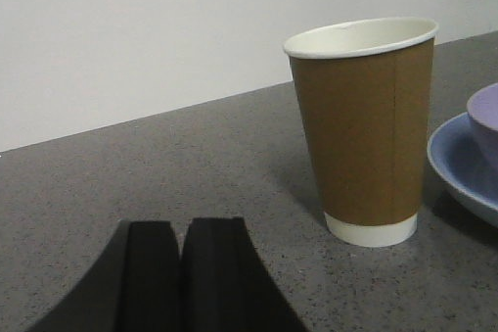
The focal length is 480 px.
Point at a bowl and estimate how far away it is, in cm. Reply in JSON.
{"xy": [486, 106], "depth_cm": 34.7}
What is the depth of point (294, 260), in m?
0.314
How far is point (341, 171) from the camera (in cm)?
29.7
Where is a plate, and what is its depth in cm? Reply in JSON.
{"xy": [456, 158], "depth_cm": 35.6}
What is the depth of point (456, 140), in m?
0.370
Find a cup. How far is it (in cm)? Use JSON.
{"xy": [362, 71], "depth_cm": 25.9}
